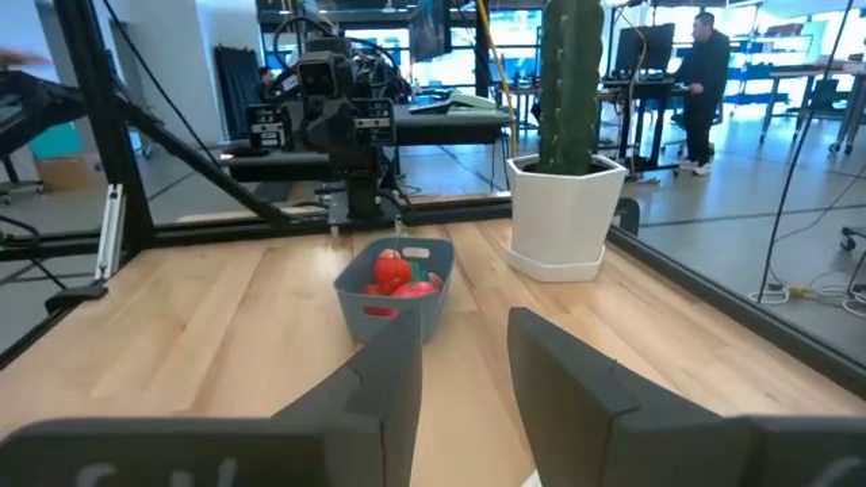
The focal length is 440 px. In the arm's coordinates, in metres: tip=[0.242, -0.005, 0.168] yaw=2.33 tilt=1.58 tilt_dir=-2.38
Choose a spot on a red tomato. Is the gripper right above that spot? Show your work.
Red tomato: at (413, 290)
Where the gripper would land: below the picture
Error right in the picture ≈ -0.035 m
Error up in the picture ≈ 0.295 m
Picture right, in the arm's axes = (cos(yaw), sin(yaw)) = (cos(2.33), sin(2.33)) = (-0.688, 0.725)
Picture up, in the arm's axes = (-sin(yaw), cos(yaw)) = (-0.725, -0.688)
Move = error right · picture right + error up · picture up = -0.035 · (-0.688, 0.725) + 0.295 · (-0.725, -0.688) = (-0.190, -0.228) m
Target = tip + move = (0.242, -0.005) + (-0.190, -0.228) = (0.052, -0.233) m
Length of the move = √((-0.190)² + (-0.228)²) = 0.297 m
Lined up (within 0.02 m)? 0.297 ≥ 0.02, so no
